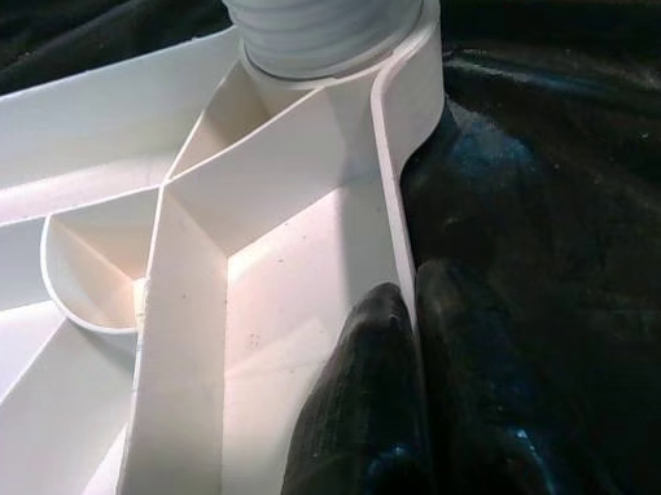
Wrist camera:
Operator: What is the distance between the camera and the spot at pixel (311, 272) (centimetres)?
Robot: 14.7 centimetres from the camera.
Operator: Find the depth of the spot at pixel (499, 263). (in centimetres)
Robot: The depth is 12.7 centimetres.
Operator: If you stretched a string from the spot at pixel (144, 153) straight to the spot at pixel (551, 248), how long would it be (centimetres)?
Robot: I get 15.8 centimetres.
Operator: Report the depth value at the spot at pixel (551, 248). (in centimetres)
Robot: 12.5 centimetres from the camera.
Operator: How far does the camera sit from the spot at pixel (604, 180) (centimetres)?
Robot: Somewhere near 13.0 centimetres.
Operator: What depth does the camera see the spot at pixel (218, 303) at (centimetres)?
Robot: It's roughly 14.8 centimetres from the lens.
